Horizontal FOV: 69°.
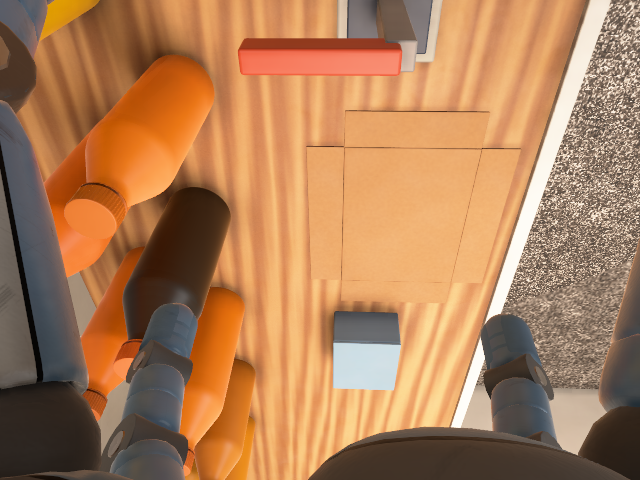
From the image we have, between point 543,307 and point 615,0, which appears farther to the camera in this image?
point 543,307

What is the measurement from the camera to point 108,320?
0.564 meters

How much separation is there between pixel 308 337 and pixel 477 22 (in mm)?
529

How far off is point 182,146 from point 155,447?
0.311 m

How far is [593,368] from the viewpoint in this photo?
2201 mm

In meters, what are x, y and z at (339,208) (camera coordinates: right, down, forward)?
(0.025, -0.041, 0.610)

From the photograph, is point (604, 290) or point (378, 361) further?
point (604, 290)

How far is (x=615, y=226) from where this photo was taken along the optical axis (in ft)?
5.476

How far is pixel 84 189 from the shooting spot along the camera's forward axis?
33.2cm

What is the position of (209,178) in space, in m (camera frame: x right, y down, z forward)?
(-0.140, -0.078, 0.593)

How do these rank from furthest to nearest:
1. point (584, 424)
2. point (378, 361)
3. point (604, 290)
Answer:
1. point (584, 424)
2. point (604, 290)
3. point (378, 361)

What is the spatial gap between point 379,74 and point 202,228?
11.45 inches

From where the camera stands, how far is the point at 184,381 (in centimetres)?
19.6

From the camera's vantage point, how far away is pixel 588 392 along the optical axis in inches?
90.31

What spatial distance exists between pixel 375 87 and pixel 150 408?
42.5 centimetres

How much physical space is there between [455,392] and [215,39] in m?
0.721

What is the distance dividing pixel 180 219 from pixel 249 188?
0.100 m

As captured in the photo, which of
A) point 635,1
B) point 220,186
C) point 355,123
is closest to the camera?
point 355,123

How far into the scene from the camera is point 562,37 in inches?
18.35

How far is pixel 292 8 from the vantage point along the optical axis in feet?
1.512

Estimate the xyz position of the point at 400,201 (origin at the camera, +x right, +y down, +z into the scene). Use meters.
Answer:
(0.102, -0.049, 0.597)

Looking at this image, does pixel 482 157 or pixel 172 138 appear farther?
pixel 482 157

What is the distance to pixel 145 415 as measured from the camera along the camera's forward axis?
166mm
